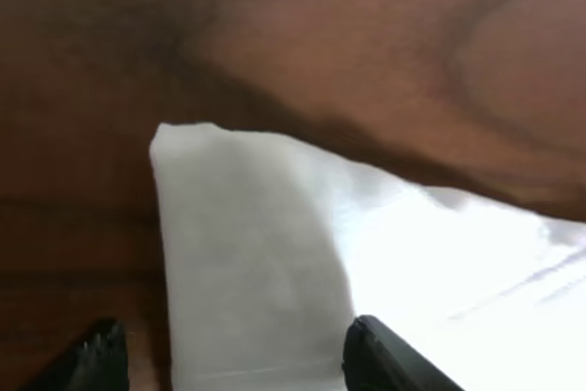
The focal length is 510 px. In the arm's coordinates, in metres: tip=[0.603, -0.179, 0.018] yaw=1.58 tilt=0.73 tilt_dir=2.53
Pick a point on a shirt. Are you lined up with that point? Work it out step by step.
Shirt: pixel (250, 242)
Spot straight below the gripper: (189, 323)
Gap right in the picture ≈ 0.014 m
Gap up in the picture ≈ 0.018 m
Picture right, in the arm's axes = (cos(yaw), sin(yaw)) = (cos(1.58), sin(1.58)) = (-0.009, 1.000)
Picture up, in the arm's axes = (-sin(yaw), cos(yaw)) = (-1.000, -0.009)
Move = gap right × picture right + gap up × picture up = 0.014 × (-0.009, 1.000) + 0.018 × (-1.000, -0.009) = (-0.018, 0.014) m
Target = tip + move = (0.603, -0.179) + (-0.018, 0.014) = (0.585, -0.165) m
Distance to move = √((-0.018)² + 0.014²) = 0.023 m
Lined up (within 0.02 m)? 0.023 ≥ 0.02, so no
